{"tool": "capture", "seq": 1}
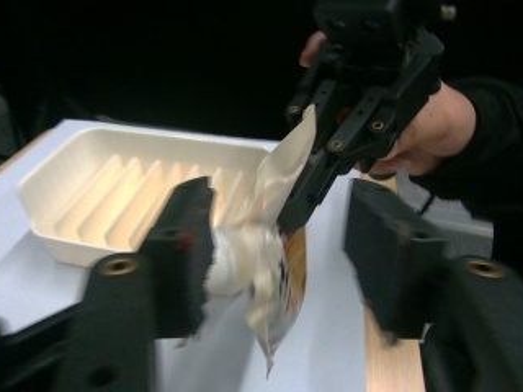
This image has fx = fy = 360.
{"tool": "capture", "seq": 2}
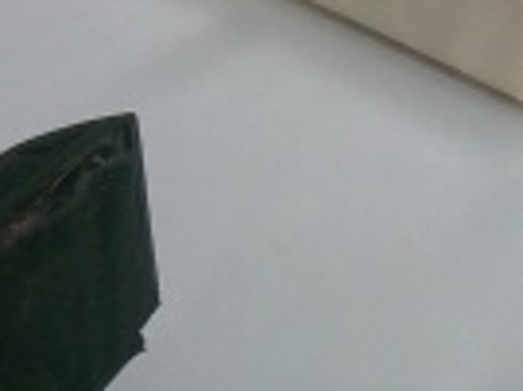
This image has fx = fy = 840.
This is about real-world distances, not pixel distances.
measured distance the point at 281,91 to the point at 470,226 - 9cm.
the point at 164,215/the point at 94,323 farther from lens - The point at 164,215.
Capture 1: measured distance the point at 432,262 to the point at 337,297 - 29cm.
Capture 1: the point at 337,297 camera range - 35cm.
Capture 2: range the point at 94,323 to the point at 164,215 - 19cm.
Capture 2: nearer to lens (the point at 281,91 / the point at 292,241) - The point at 292,241.
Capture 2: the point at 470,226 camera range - 27cm.
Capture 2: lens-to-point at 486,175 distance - 29cm.
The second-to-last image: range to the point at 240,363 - 30cm.
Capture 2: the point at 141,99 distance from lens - 31cm.
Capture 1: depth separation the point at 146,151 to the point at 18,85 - 91cm.
